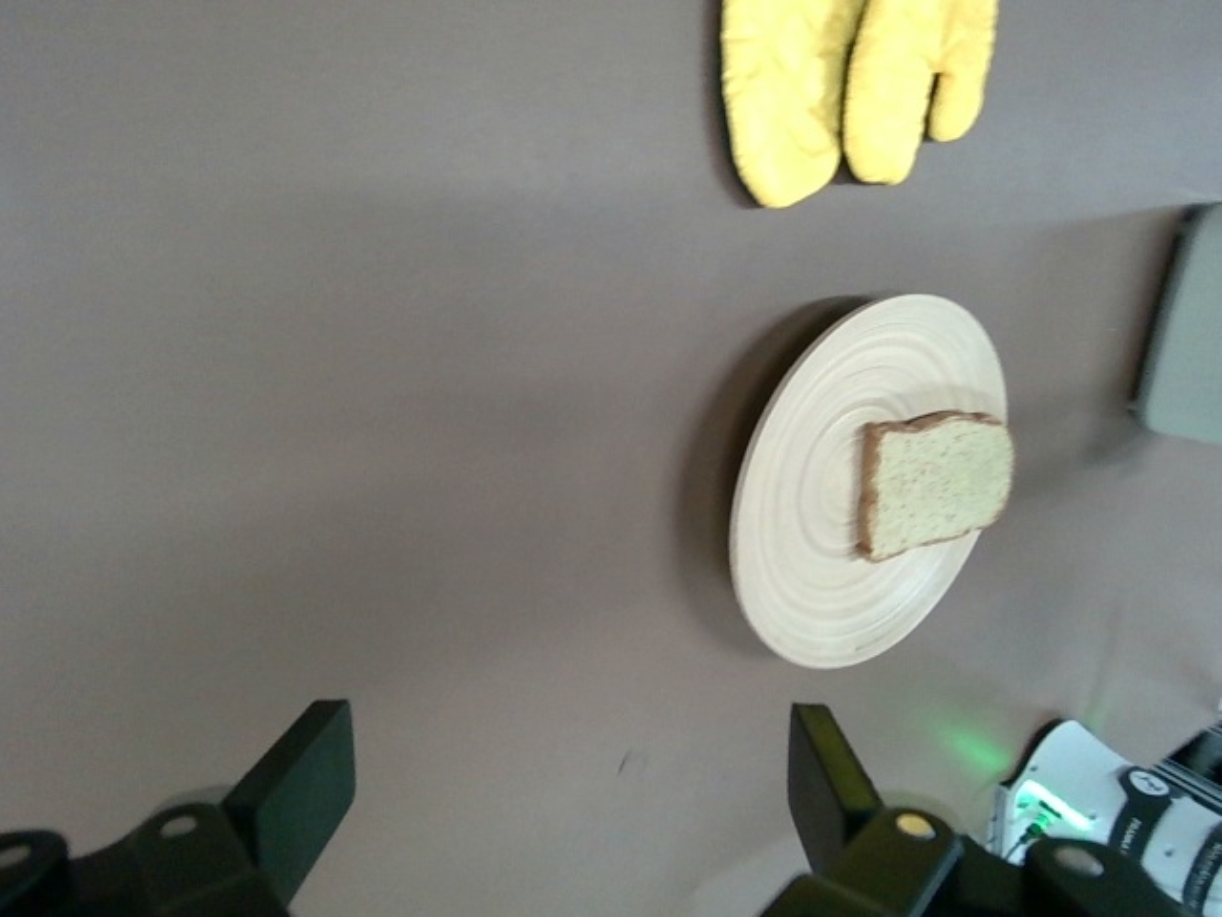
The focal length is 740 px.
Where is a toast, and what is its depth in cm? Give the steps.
Position in the image: (934, 484)
Edges: (933, 413), (933, 543)
Size in pixels = 543 − 413 = 130 px
Physical size ≈ 11.2 cm
Distance = focal length × physical size ÷ size in pixels = 740 × 11.2 ÷ 130 = 63.8 cm
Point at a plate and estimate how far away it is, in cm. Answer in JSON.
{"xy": [812, 518], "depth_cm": 58.1}
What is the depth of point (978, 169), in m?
0.592
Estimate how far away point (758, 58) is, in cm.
43.6
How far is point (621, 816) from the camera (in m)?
0.581
